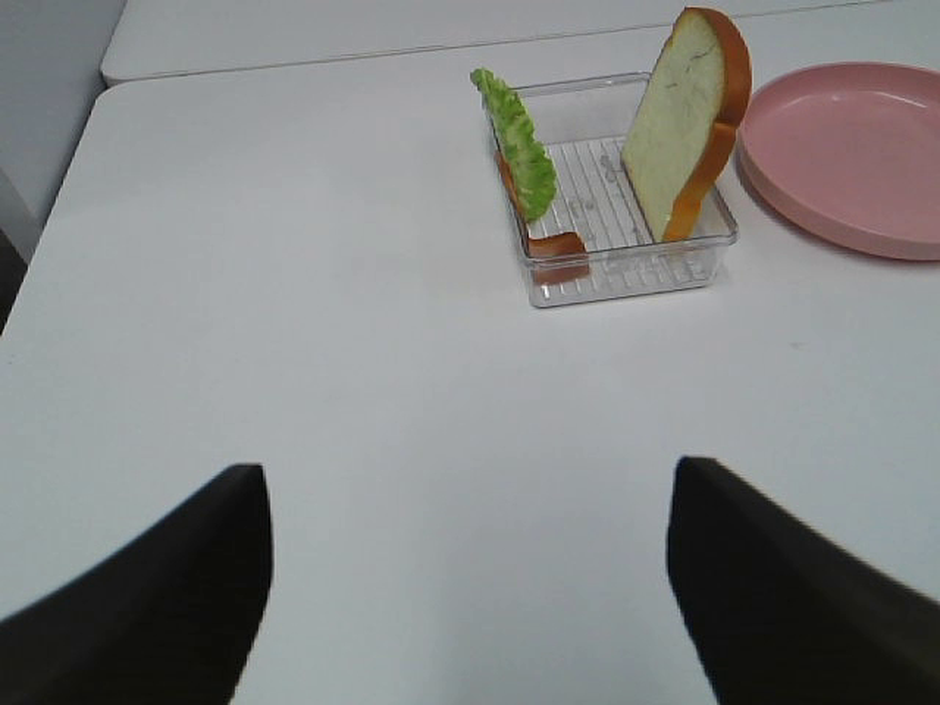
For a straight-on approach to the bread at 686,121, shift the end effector 14.4 cm right and 2.7 cm up.
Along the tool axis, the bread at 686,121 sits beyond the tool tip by 37.0 cm.
